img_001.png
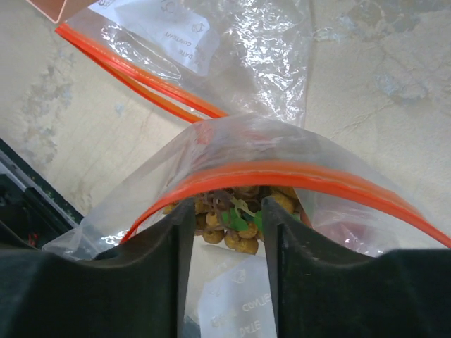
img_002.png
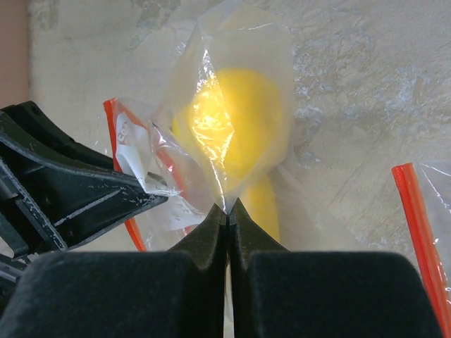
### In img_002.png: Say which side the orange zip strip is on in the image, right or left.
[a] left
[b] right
b

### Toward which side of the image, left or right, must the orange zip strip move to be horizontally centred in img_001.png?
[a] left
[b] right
b

